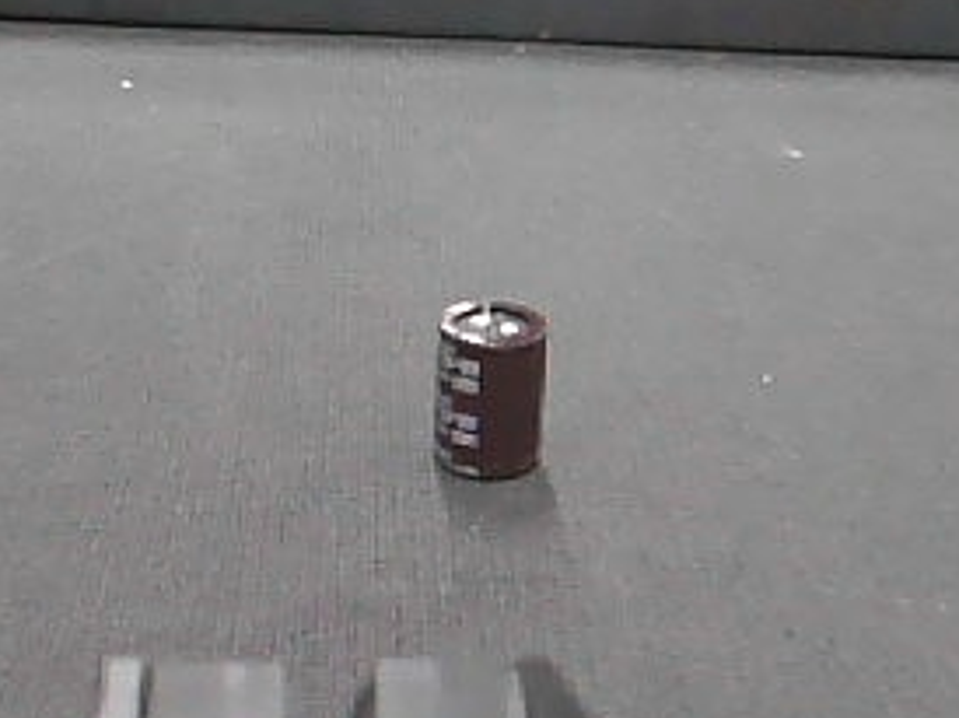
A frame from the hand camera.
> The cylindrical capacitor — real length? Roughly is fine.
~5 cm
> In this picture, how far from the camera is the cylindrical capacitor? Roughly is fine.
~46 cm
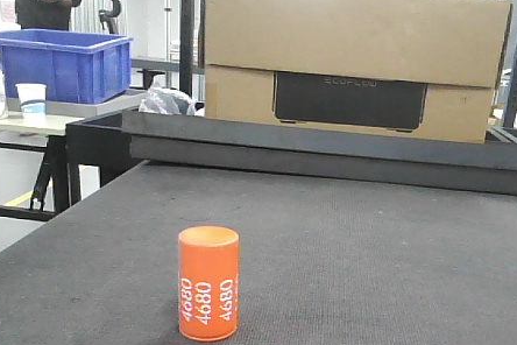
> The orange cylinder — real length? Roughly is fine.
~9 cm
> In this picture, how far from the camera is the cardboard box? Roughly is fine.
~89 cm
